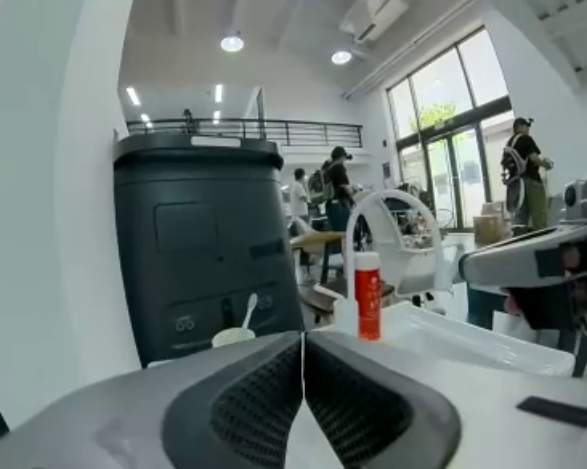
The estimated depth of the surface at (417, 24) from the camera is three hundred eighty-three centimetres.
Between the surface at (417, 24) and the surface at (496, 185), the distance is three hundred eighty-nine centimetres.
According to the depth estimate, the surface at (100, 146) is thirty-eight centimetres from the camera.
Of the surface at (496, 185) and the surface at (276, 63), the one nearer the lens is the surface at (496, 185).
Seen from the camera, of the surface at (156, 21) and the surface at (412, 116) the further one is the surface at (412, 116).
